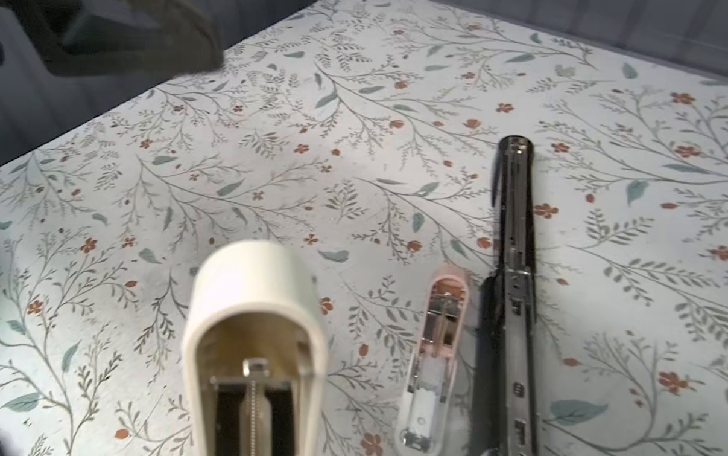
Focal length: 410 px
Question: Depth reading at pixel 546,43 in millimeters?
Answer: Around 568 mm

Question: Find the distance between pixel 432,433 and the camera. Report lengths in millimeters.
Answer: Around 253 mm

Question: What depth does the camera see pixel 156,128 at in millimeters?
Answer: Around 502 mm

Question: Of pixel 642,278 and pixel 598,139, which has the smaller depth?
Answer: Pixel 642,278

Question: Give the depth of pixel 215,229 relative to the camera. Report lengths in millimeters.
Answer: Around 380 mm

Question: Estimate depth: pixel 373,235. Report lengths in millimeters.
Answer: Around 374 mm

